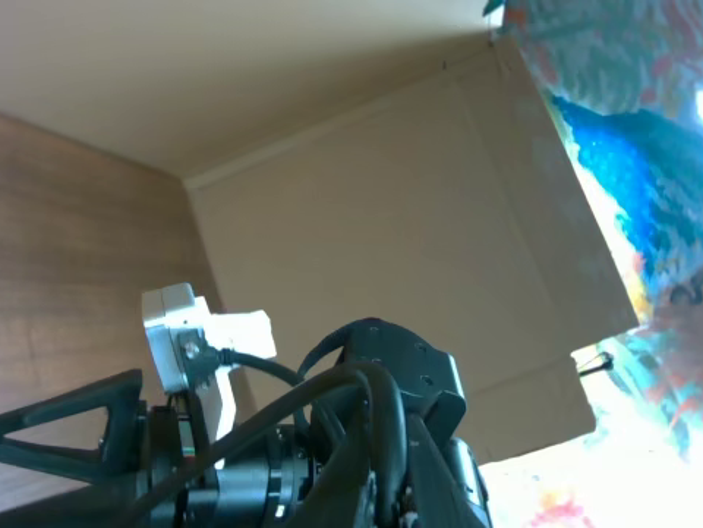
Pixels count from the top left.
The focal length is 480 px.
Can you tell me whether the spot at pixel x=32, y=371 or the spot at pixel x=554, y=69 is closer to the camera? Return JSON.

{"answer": "spot at pixel x=32, y=371"}

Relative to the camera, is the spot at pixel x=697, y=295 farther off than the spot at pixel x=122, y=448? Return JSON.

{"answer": true}

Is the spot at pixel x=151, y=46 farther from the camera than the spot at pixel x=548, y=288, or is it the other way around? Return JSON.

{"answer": "spot at pixel x=548, y=288"}

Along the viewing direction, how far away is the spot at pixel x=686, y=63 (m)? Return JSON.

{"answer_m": 2.059}

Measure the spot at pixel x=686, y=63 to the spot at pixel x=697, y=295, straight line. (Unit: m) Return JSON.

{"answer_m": 1.074}

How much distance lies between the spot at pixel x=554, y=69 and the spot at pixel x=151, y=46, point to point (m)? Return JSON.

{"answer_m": 2.118}

